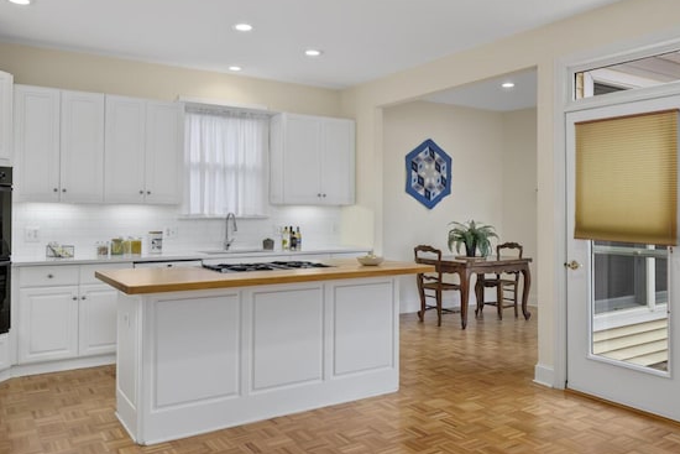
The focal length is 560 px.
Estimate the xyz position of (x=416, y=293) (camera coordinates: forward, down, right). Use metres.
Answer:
(7.57, 0.90, 1.02)

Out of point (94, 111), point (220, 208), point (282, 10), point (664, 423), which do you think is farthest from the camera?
point (220, 208)

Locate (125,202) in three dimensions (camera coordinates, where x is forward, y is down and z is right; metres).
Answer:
(5.19, -0.23, -1.98)

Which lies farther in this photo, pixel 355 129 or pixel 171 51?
pixel 355 129

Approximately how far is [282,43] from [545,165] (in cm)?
248

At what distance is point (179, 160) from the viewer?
18.0 ft

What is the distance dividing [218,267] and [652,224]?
112 inches

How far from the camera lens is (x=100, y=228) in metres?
5.31

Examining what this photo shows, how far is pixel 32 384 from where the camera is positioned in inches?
171

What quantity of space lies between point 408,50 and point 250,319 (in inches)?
119

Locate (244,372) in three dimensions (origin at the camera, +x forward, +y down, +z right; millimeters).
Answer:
(3478, 902, -593)

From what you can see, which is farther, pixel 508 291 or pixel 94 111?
pixel 508 291

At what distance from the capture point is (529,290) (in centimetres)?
788

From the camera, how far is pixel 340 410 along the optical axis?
3.73 metres

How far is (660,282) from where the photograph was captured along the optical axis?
3.66 meters

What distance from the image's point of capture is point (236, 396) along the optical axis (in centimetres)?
345

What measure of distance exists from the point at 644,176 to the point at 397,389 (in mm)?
2221

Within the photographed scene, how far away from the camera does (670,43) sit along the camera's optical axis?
360cm

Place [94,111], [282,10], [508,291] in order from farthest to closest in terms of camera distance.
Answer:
[508,291] > [94,111] > [282,10]

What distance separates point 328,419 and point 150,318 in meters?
1.28

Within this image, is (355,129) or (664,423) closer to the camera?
(664,423)

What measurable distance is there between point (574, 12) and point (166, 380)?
3.77 m

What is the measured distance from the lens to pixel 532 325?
6.68 m
